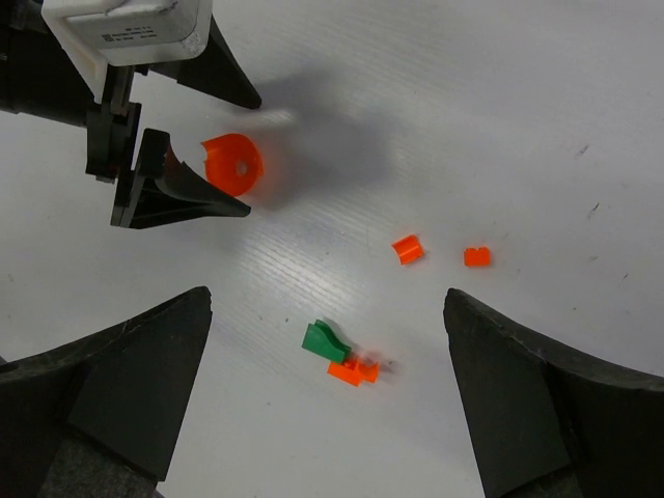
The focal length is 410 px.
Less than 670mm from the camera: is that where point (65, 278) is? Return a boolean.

true

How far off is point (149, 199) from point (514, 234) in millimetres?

225

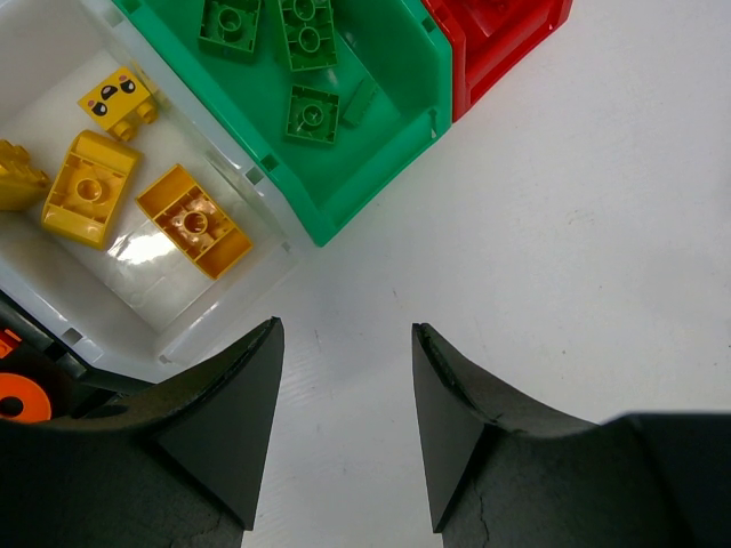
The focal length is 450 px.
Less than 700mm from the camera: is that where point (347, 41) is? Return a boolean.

true

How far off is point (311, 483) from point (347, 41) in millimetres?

309

